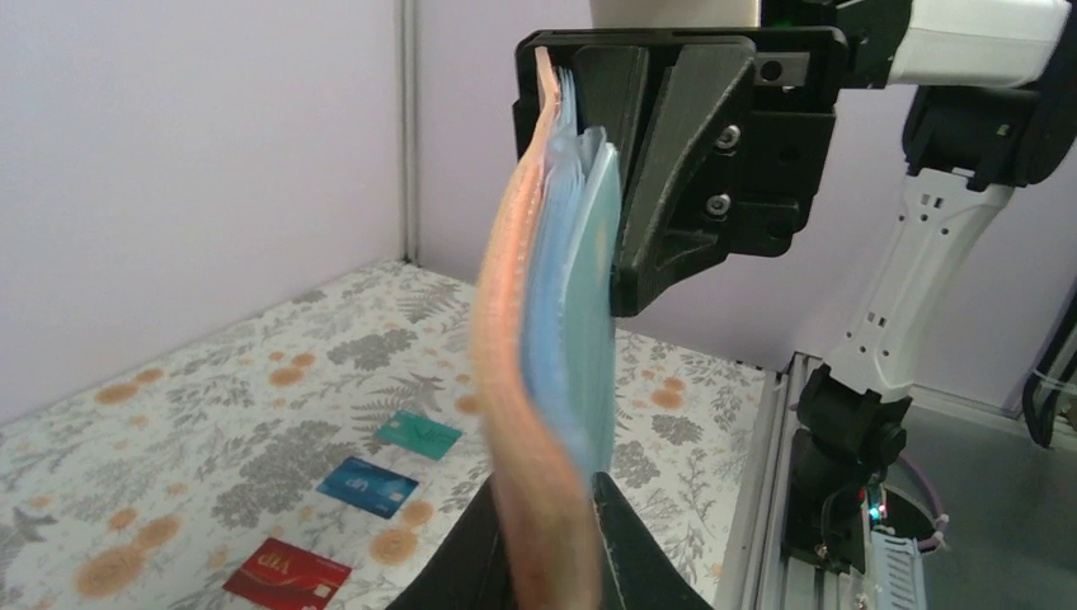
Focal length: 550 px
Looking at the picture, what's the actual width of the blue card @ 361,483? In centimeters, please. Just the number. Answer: 4.5
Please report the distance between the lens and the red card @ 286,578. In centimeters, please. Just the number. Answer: 44.3
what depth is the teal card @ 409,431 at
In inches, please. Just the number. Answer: 24.3
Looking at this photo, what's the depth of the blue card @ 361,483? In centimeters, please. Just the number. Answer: 54.2
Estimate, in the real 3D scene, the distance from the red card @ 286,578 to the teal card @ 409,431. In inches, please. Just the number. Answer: 7.9
